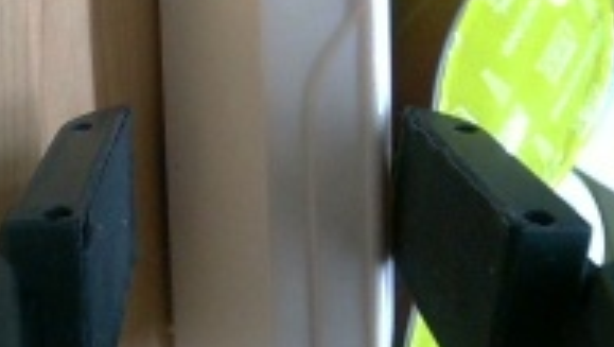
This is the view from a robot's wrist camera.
Query: Estimate the camera's range to the pod near (526, 39). Answer in metres. Just the number.
Result: 0.120
Query: Range to pixel (303, 144) in metres? Just the number.
Result: 0.105
Query: Quick check: how far is the pod near (526, 39) from pixel (335, 55) in metres? Just the number.
Result: 0.036
Query: What distance is the tray wall near (240, 148) from the camera at in metres? Just the number.
Result: 0.122
